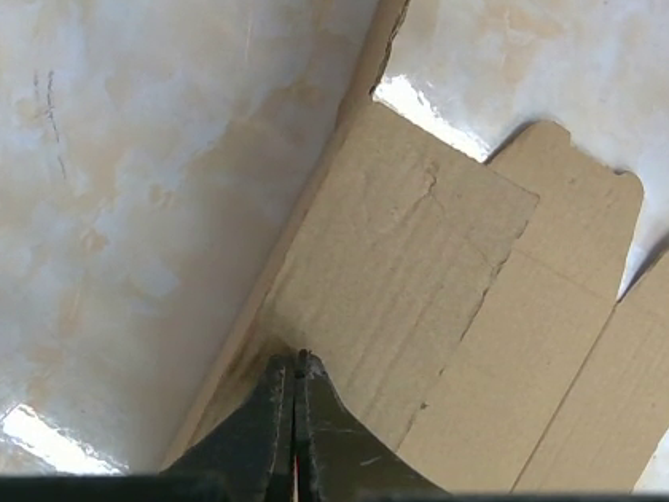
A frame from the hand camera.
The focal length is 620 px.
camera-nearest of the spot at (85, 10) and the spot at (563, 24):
spot at (85, 10)
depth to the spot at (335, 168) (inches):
6
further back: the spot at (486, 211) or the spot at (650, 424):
spot at (650, 424)
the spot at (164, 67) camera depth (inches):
9
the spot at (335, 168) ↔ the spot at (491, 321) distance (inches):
5
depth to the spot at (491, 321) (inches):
10
